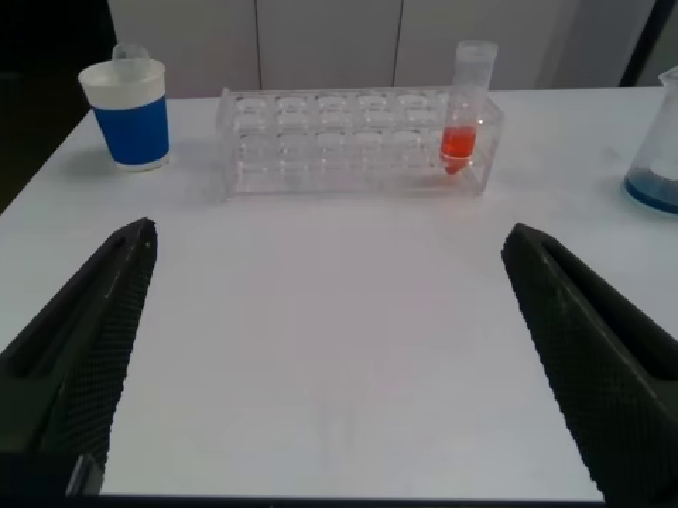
Tell me if the red tube located at (462,133) is beyond 20 cm from the camera. True or false?
Answer:
True
What's the camera's distance to the spot at pixel (129,446) (centimetres)? Just the number.
Answer:
23
So how much further back is the spot at pixel (639,302) than the spot at pixel (76,357), then (centimetres)? Just the number.
Answer:
26
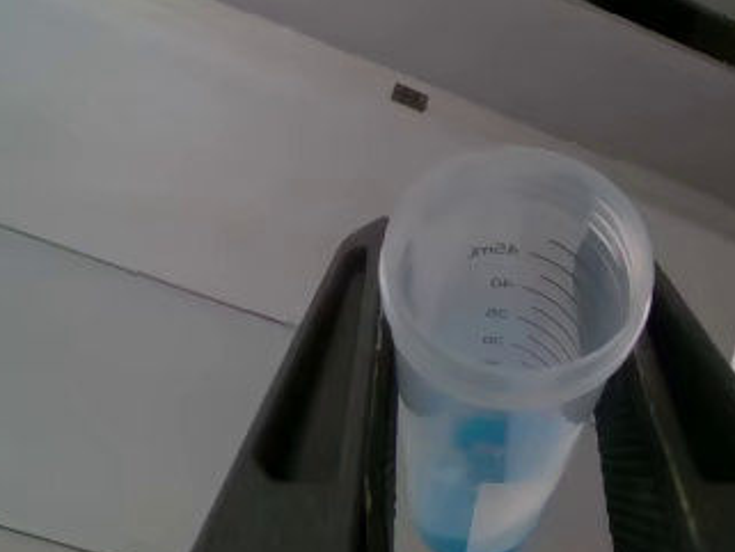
Tell me if the spot at pixel (138,472) is beyond 300 cm from the camera. True or false?
Answer:
False
What's the camera's distance to the spot at pixel (706,418) (centimetres)? Just the number.
Answer:
8
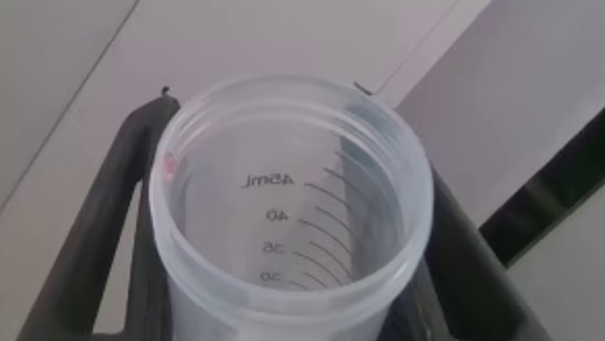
Tell me if the spot at pixel (269,21) is beyond 100 cm from the camera. True or false?
Answer:
False
What's the camera's distance to the spot at pixel (378,40) (centimetres)? Just the number.
Answer:
78
